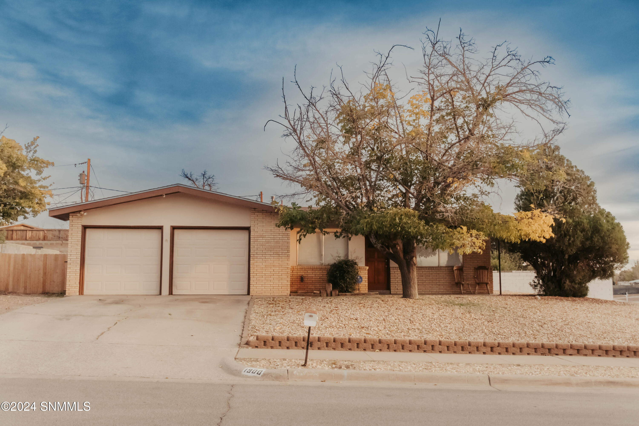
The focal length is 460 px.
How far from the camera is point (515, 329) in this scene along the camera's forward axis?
420 inches

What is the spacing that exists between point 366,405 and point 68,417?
337cm

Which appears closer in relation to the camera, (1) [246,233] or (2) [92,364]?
(2) [92,364]

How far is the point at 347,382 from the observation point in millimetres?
6926

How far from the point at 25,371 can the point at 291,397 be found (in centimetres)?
411

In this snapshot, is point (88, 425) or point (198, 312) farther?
point (198, 312)

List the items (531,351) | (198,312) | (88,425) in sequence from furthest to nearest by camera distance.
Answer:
1. (198,312)
2. (531,351)
3. (88,425)

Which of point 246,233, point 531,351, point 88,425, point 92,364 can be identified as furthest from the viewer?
point 246,233

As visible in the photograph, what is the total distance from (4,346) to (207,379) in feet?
13.2

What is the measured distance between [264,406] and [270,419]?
49 cm

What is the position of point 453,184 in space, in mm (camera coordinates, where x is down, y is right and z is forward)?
(-760, 3560, 12109)

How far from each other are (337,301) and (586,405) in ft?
24.7

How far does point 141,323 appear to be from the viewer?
32.7 ft

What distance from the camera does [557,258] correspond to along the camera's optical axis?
16891 mm

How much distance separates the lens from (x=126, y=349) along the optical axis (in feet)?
26.5

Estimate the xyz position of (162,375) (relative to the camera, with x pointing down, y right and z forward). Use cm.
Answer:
(243, -234, 681)

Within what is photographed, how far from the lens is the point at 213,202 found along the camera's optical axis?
14.6 metres

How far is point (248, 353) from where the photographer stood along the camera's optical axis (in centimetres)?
814

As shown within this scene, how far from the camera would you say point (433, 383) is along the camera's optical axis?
7062mm

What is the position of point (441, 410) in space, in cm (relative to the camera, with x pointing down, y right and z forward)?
(239, 147, 552)

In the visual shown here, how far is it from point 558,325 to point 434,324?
3.19 meters

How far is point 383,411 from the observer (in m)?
5.46

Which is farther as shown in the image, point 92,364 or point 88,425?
point 92,364
